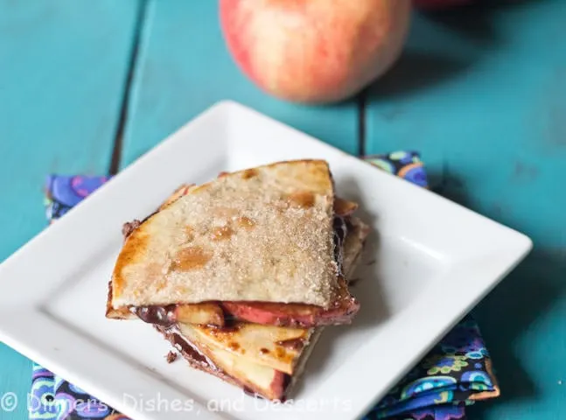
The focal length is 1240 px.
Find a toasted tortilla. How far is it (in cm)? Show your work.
Pixel: (237, 242)
Opposite edges: (113, 276), (331, 216)
Span in the image = sqrt((331 - 113)^2 + (276 - 216)^2) = 226 px
Actual span: about 9.0 cm
Distance = focal length * actual span / span in the image = 1240 * 9.0 / 226 = 49.4 cm
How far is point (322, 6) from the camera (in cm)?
58.6
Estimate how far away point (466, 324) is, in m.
0.512
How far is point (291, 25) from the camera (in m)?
0.593
